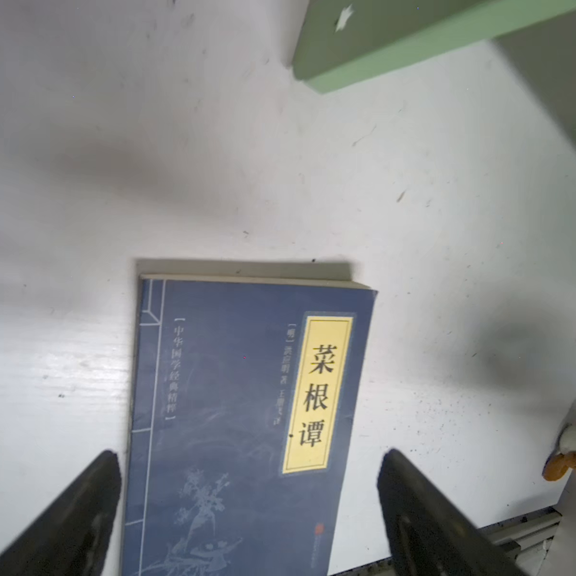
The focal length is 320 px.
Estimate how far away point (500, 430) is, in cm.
37.6
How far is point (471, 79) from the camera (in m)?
0.212
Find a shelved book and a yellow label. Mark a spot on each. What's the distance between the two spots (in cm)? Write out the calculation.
Shelved book: pixel (251, 349), depth ≈ 16.5 cm
Yellow label: pixel (328, 330), depth ≈ 18.1 cm
Difference across the image ≈ 4.4 cm
Depth difference = 18.1 - 16.5 = 1.6 cm
Straight-line distance = sqrt(difference across the image^2 + depth difference^2) = sqrt(4.4^2 + 1.6^2) = 4.7 cm
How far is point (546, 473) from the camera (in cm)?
48.9
